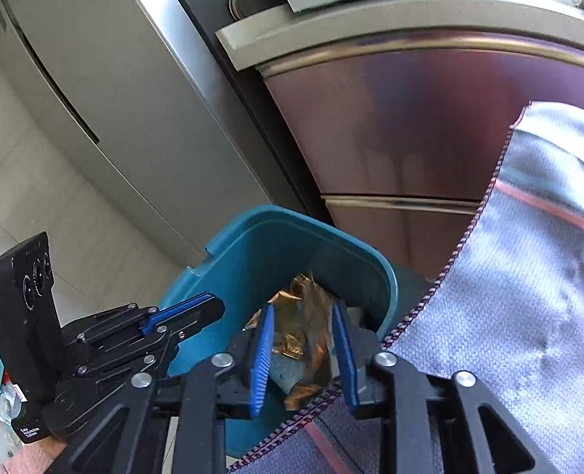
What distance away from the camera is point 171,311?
16.9 cm

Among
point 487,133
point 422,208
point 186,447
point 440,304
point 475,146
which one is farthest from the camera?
point 422,208

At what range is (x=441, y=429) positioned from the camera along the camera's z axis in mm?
57

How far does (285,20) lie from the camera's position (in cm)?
44.5

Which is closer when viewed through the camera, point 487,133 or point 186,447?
point 186,447

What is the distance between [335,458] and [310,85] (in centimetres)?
45.2

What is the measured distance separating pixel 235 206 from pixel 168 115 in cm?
26.7

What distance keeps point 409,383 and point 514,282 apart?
0.220 ft

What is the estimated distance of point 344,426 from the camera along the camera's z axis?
0.277ft

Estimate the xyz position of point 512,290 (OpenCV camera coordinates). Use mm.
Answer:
(92, 22, 81)

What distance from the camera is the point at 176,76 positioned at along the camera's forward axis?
0.344 m

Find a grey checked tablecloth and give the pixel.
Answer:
(537, 314)

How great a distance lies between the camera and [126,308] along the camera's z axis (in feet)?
0.581

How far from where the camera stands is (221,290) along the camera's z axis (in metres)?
0.289

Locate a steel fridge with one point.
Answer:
(94, 87)

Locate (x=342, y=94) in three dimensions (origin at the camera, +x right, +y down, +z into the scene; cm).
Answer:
(7.8, -22.7, 37.6)

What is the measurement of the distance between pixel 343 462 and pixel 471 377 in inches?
2.23

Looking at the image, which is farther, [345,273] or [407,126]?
[407,126]

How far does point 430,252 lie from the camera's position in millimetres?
587
